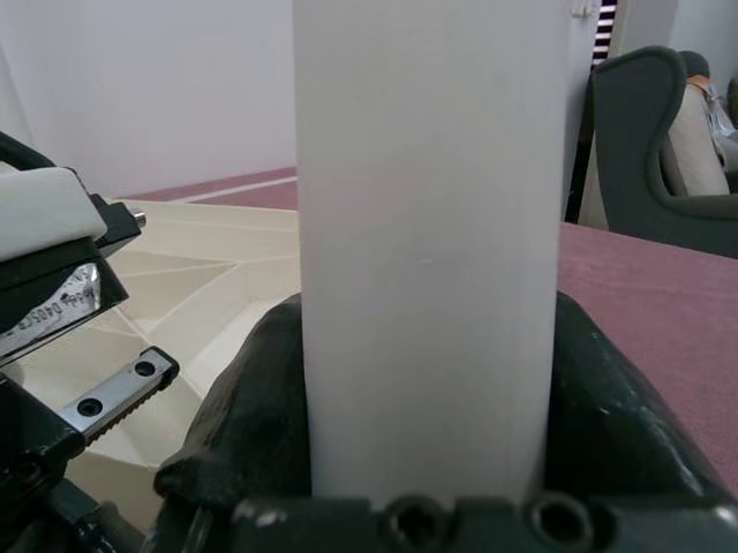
measured depth of the spot at (733, 396) (inches): 10.2
3D dist the spot at (685, 508) to the spot at (733, 396) (inches): 10.4
lens-to-spot at (565, 422) distance (inches): 2.4
the spot at (664, 358) observed depth (inches): 11.4
the spot at (685, 508) depth (inches): 2.2
the spot at (298, 430) z distance from camera (inches): 2.4
